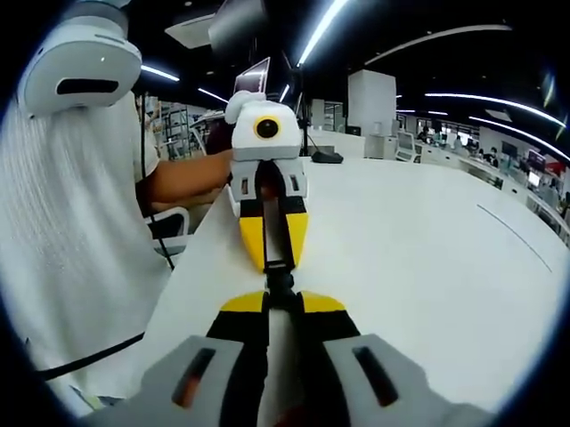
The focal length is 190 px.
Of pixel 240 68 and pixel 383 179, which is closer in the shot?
pixel 383 179

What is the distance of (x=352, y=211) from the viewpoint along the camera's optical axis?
10.24 inches

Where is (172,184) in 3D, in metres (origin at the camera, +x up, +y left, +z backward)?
(0.057, 0.227, -0.331)

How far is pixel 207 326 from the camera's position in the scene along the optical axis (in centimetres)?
10.6

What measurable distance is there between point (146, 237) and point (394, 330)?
322 mm

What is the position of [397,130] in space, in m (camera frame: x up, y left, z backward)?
(1.750, -2.403, -3.200)

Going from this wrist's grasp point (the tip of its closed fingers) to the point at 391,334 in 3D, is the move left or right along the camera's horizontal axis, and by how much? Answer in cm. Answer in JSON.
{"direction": "right", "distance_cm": 6.1}

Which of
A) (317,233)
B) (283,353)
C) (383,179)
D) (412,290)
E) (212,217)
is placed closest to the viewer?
(283,353)

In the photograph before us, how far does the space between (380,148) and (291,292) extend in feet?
15.757

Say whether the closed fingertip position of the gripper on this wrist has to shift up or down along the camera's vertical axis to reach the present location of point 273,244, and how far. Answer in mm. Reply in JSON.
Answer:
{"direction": "up", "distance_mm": 23}

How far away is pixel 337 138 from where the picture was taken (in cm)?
197.1

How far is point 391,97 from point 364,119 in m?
1.134

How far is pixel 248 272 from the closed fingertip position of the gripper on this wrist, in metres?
0.052

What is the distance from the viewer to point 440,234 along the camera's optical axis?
191 millimetres

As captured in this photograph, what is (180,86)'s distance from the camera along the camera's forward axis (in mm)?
4044

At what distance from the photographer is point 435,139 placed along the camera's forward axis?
3274 mm

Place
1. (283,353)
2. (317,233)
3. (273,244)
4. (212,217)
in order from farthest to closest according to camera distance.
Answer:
(212,217), (317,233), (273,244), (283,353)

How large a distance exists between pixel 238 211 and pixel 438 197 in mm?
403

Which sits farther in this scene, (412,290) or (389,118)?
(389,118)

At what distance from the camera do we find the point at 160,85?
3471 mm

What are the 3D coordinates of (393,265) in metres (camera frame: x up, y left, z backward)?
(-0.051, -0.105, -0.155)

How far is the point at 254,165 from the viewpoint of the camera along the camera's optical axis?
211 millimetres

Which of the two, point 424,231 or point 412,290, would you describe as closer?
point 412,290

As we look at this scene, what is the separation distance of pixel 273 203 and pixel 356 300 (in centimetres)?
19.1

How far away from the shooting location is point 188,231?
68.7 centimetres

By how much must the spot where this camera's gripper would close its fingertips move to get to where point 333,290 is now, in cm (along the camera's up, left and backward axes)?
(-0.6, -2.7, -0.9)

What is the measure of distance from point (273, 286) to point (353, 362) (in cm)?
9.6
